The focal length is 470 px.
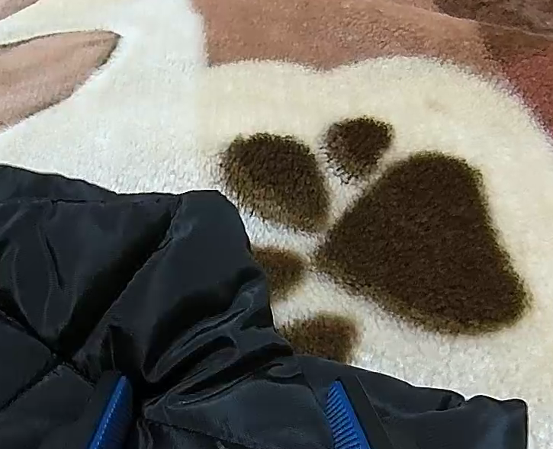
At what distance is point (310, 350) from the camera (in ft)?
0.445

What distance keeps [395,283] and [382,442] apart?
2.67 inches

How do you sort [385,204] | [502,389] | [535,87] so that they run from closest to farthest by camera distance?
[502,389], [385,204], [535,87]

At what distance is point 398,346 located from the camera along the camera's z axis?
0.133m

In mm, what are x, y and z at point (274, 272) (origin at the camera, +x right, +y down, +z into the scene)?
(0, 16, 153)

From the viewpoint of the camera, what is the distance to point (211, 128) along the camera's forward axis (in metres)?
0.190

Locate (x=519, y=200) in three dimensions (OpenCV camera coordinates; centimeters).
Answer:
(9.1, -1.1, 15.8)

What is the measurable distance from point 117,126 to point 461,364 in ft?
0.532

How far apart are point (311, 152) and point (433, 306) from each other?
0.076 meters

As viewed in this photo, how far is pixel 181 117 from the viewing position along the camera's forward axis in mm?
194

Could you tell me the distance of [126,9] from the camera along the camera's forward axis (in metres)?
0.262

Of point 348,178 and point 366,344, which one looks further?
point 348,178

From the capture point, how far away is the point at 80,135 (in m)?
0.188

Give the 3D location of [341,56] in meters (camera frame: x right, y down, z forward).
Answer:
(0.032, -0.082, 0.216)

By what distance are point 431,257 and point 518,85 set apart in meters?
0.105

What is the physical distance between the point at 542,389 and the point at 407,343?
4.5cm

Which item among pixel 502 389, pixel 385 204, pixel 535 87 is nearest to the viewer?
pixel 502 389

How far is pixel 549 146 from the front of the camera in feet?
0.556

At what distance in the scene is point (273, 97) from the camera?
0.657 ft

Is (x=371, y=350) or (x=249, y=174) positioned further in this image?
(x=249, y=174)

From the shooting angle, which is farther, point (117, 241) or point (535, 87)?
point (535, 87)

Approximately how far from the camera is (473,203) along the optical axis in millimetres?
161

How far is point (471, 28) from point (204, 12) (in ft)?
0.482
